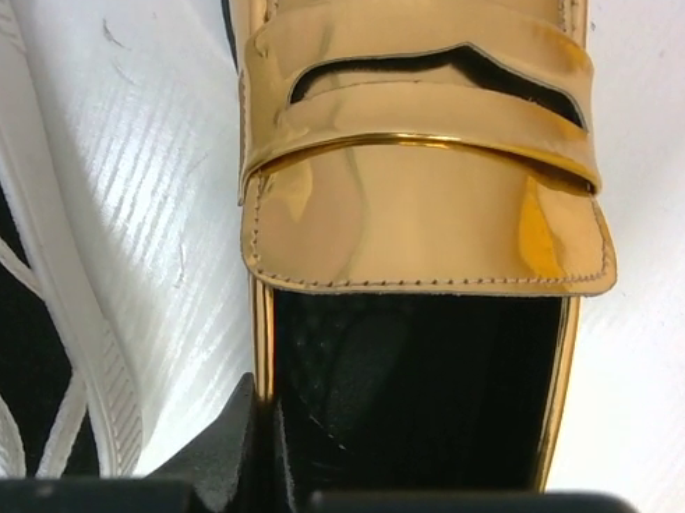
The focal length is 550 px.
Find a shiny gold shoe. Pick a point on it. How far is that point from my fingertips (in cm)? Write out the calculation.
Where the fingertips would meet: at (264, 384), depth ≈ 14.9 cm
Shiny gold shoe: at (424, 236), depth ≈ 8.6 cm
Ahead = object depth - fingertip depth = 8.6 - 14.9 = -6.3 cm
Right of the fingertips ≈ 2.6 cm
Down from the fingertips ≈ -3.1 cm
Straight-line distance = √(ahead² + right² + down²) = √((-6.3)² + 2.6² + (-3.1)²) = 7.5 cm
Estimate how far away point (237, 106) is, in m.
0.179
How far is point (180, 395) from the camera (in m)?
0.215
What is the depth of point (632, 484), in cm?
24.0
